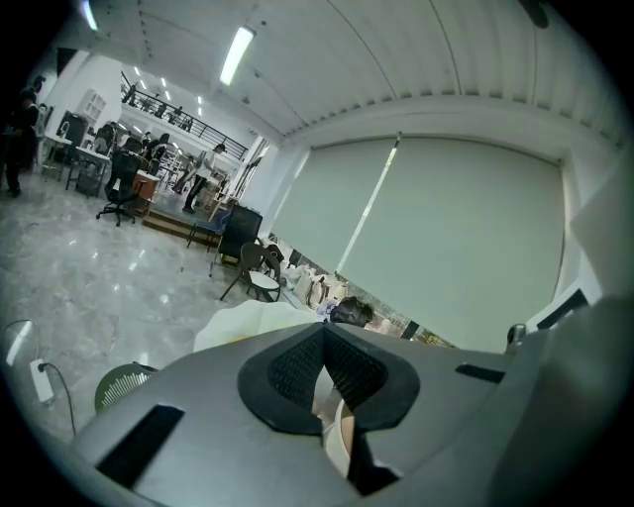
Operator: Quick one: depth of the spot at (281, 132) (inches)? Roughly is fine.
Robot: 109 in
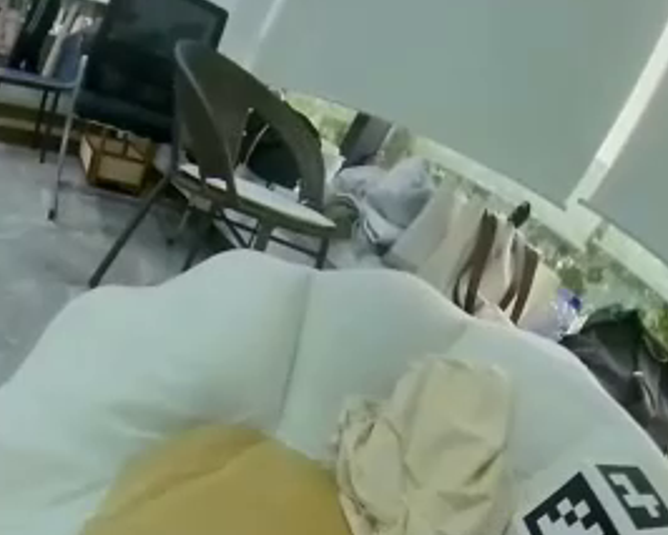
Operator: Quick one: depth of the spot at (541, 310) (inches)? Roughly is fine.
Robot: 31 in
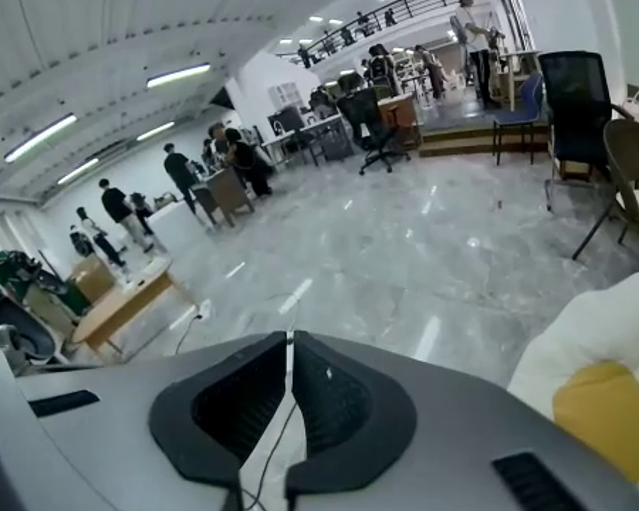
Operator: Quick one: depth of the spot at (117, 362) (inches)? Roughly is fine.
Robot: 51 in
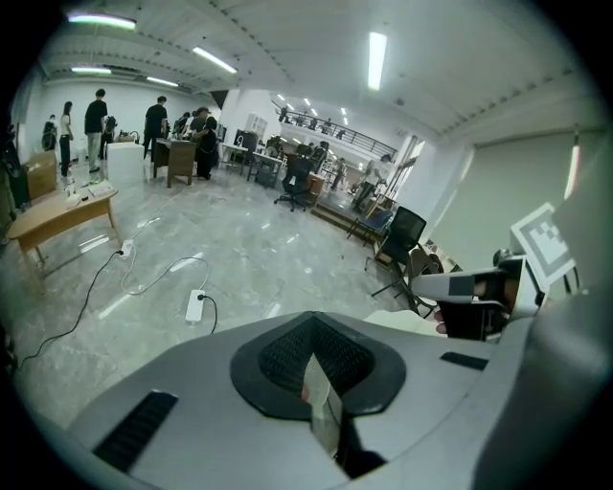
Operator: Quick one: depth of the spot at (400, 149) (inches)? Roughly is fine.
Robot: 199 in
